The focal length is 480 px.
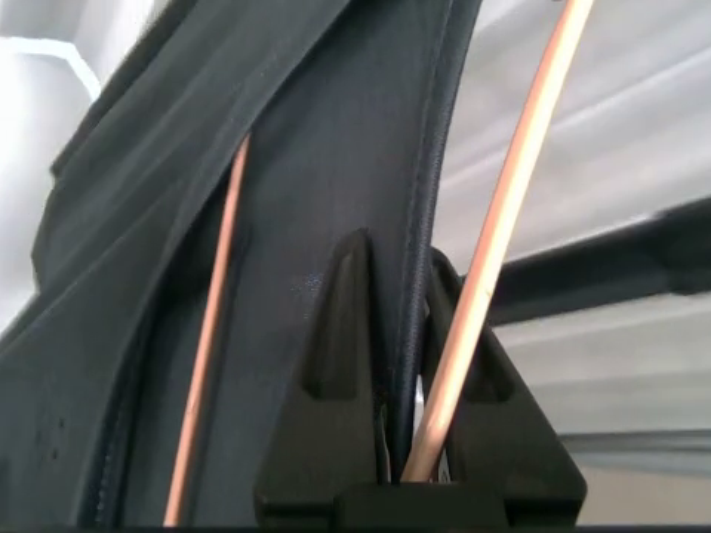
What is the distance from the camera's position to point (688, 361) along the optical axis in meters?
0.991

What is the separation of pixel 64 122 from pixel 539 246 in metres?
1.023

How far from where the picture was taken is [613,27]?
2.016ft

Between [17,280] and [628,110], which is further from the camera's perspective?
[17,280]

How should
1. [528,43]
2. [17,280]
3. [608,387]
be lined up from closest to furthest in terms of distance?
1. [528,43]
2. [17,280]
3. [608,387]

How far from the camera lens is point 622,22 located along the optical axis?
0.608 metres

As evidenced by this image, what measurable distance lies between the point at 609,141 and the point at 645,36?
0.518 ft

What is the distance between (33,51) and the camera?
999mm

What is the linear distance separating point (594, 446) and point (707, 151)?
776mm

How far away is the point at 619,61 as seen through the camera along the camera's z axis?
2.103ft

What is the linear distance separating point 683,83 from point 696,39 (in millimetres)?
58

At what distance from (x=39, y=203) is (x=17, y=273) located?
0.150 meters

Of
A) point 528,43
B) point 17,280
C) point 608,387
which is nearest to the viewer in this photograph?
point 528,43

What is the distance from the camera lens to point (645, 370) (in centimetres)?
106.0

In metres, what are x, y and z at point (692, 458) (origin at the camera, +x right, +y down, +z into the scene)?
(0.714, 0.407, 1.008)

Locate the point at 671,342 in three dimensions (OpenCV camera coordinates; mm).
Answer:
(643, 155, 971)

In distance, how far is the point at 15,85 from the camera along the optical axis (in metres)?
0.962

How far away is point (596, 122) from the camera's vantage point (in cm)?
71.1

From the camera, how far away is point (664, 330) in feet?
3.142

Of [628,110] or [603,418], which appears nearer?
[628,110]

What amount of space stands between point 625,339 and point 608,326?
2.16 inches

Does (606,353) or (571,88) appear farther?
(606,353)

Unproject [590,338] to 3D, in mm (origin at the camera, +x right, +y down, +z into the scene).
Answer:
(515, 158, 1049)
